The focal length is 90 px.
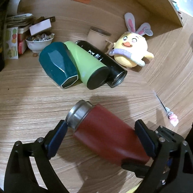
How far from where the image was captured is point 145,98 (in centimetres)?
29.5

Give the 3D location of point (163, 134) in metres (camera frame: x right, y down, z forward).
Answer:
(0.127, 0.074, 0.129)

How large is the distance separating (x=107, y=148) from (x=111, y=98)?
14.8cm

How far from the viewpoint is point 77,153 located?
117mm

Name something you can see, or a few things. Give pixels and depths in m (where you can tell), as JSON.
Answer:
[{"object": "bowl", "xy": [39, 43], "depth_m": 0.207}, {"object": "teal cup", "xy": [58, 67], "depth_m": 0.156}, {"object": "green cup", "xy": [88, 69], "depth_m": 0.182}, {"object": "small pen", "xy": [168, 111], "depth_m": 0.294}, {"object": "red cup", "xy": [109, 133], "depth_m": 0.097}, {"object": "wooden table", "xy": [20, 107]}]

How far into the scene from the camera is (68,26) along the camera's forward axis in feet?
0.926

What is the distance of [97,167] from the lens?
0.110 m

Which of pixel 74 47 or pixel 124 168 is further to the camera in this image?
pixel 74 47

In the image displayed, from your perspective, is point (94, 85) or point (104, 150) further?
point (94, 85)

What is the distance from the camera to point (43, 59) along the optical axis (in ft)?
0.519

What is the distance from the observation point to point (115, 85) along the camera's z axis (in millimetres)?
268

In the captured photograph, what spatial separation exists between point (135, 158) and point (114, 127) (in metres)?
0.049

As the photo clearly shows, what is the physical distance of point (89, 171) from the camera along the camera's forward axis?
10.3cm

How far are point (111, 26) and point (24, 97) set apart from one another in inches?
17.44

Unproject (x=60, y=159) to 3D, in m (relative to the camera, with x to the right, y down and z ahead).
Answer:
(-0.054, 0.090, 0.101)

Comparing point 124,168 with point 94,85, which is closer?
point 124,168

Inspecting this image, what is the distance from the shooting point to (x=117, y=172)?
0.363 feet

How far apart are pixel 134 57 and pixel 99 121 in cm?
31.5
